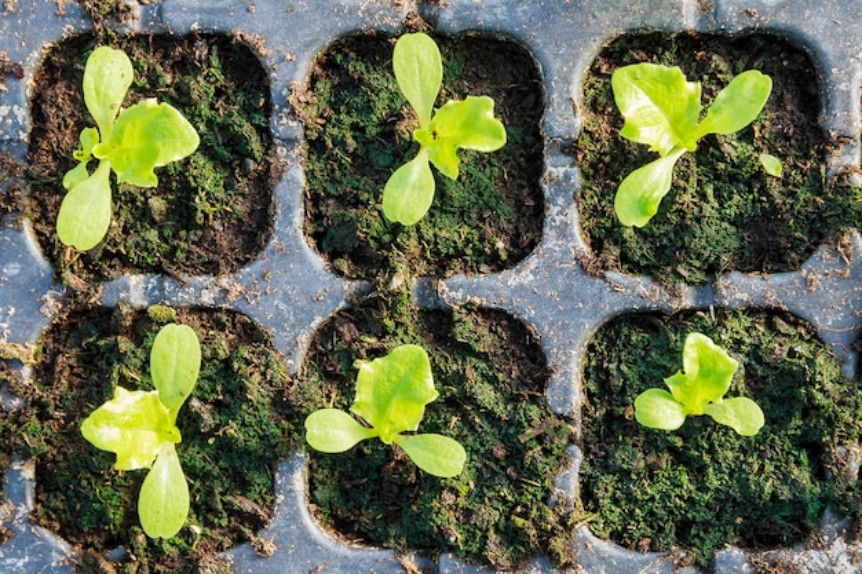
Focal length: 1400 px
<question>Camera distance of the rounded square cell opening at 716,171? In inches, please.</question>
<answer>About 8.9 in from the camera.</answer>
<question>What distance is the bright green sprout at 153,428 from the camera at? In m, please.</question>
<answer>The depth is 0.220 m.</answer>
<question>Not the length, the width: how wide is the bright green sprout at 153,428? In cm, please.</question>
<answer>I'd put it at 1.5 cm.</answer>
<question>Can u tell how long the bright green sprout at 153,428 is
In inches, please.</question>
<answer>1.3 in end to end.</answer>
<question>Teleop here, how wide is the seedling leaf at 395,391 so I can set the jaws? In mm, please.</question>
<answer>Approximately 11 mm.</answer>
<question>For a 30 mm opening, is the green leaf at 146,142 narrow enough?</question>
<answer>yes</answer>
